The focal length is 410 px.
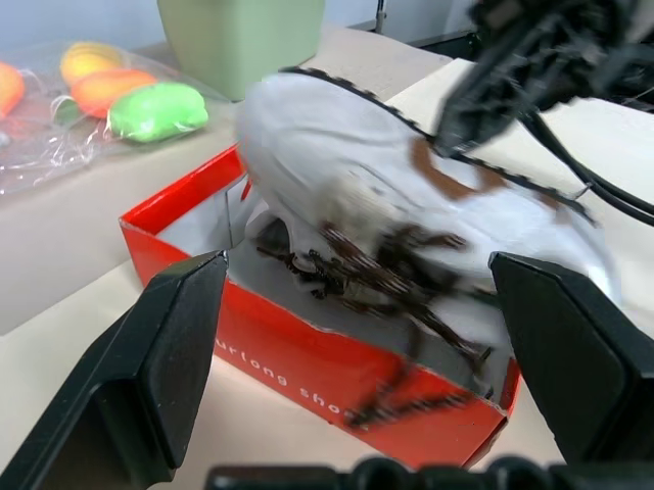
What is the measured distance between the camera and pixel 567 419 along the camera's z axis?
0.072 m

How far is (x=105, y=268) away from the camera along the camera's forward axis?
277 millimetres

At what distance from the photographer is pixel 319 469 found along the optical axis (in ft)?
0.165

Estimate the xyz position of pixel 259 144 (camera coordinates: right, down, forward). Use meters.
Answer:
(-0.027, -0.041, 0.161)

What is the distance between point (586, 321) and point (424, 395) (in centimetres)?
9.9

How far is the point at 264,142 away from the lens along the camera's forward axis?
16.0cm

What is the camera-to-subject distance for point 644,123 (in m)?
0.534

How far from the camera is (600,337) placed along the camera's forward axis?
65 millimetres

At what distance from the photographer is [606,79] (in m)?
0.157

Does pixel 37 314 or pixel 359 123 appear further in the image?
pixel 37 314

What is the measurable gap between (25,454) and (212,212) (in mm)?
217

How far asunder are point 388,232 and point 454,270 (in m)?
0.025

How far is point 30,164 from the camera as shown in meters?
0.341

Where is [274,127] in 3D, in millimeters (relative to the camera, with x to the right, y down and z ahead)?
(-20, -46, 157)

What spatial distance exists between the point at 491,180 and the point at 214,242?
0.185 meters

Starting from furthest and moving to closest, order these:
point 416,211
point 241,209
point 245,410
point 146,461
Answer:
1. point 241,209
2. point 245,410
3. point 416,211
4. point 146,461

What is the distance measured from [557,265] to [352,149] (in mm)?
86

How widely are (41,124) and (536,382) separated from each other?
1.512 feet

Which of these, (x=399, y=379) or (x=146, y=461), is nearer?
(x=146, y=461)

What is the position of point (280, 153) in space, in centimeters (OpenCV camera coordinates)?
(-1.8, -3.6, 15.6)

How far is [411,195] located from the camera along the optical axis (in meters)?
0.137

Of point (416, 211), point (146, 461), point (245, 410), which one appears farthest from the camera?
point (245, 410)

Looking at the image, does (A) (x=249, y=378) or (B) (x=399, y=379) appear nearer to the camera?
(B) (x=399, y=379)
